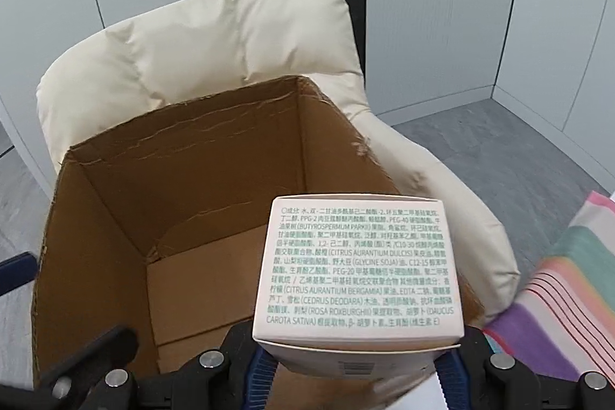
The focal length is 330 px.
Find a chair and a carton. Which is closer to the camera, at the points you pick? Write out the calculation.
Chair: pixel (222, 44), depth ≈ 42.3 cm
Carton: pixel (357, 270), depth ≈ 8.5 cm
Compare the depths: 8.5 < 42.3
Closer to the camera: carton
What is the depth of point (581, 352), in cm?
29.0
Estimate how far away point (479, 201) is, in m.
0.34
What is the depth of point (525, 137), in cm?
130.0
